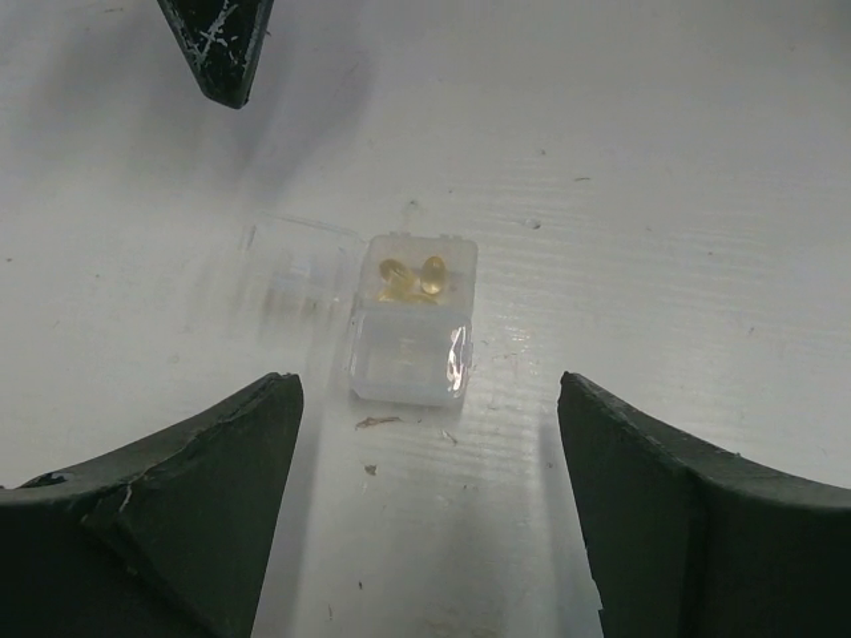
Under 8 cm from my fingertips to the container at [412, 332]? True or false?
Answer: True
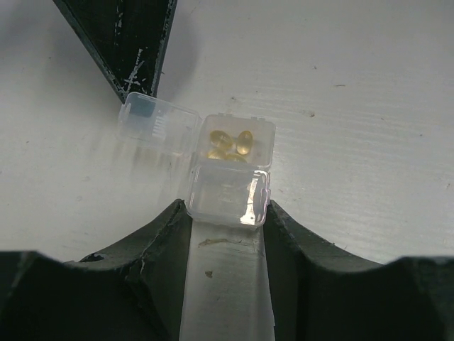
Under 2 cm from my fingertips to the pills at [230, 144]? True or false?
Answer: False
